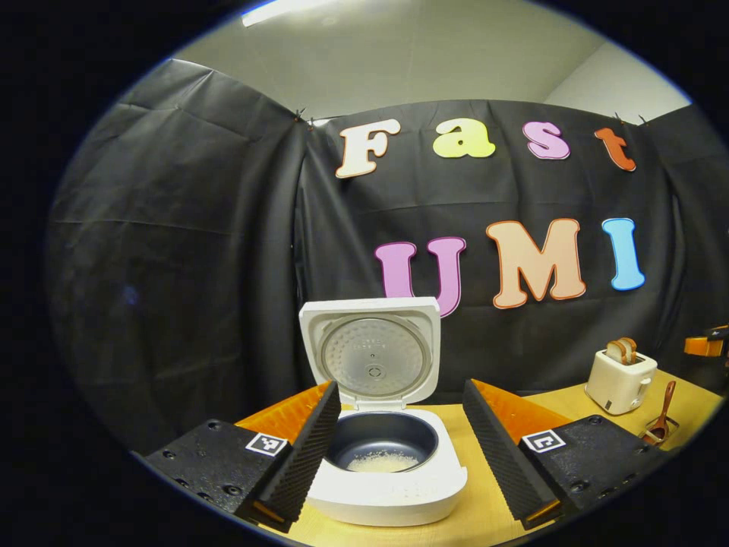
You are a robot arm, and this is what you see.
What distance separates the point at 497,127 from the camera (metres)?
about 0.715 m

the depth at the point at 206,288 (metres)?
about 0.558 m

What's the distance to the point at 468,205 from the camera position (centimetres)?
about 75.2 cm

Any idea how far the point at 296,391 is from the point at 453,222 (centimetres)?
about 87.0 cm

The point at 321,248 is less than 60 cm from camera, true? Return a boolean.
false

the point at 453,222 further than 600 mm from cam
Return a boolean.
true

